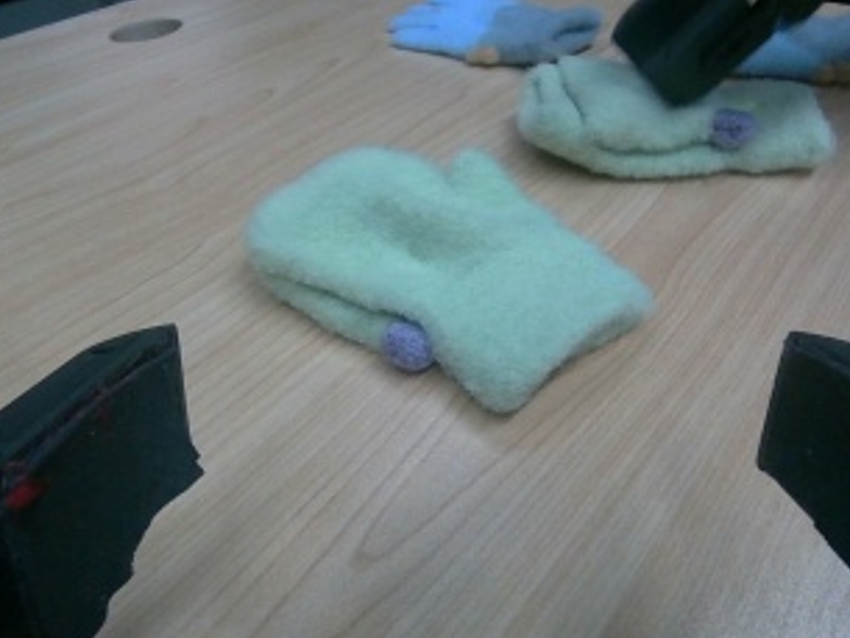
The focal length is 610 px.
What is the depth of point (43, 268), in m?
0.218
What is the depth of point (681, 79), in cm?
22.0
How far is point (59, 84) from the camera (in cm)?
35.4
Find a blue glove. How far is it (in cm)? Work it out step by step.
Location: (489, 32)
Edges: (391, 32), (595, 32)
Size in the image = 595 - 391 = 204 px
Real size ≈ 11.8 cm
Depth = focal length · real size / size in the image = 610 · 11.8 / 204 = 35.3 cm
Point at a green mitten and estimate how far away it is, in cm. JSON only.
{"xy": [394, 240], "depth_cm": 18.3}
